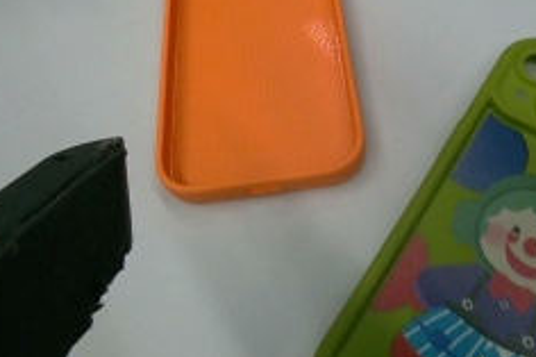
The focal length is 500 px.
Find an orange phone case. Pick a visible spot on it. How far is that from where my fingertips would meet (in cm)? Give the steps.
Where the fingertips would meet: at (358, 144), depth ≈ 11.2 cm
Orange phone case: at (260, 42), depth ≈ 21.2 cm
Forward = object depth - fingertip depth = 21.2 - 11.2 = 10.0 cm
Right of the fingertips ≈ -3.4 cm
Down from the fingertips ≈ -3.8 cm
Straight-line distance = √(forward² + right² + down²) = √(10.0² + (-3.4)² + (-3.8)²) = 11.2 cm
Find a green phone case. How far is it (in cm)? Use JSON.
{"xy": [521, 242], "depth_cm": 15.0}
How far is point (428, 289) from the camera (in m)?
0.145
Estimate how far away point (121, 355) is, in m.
0.153
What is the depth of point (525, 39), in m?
0.187
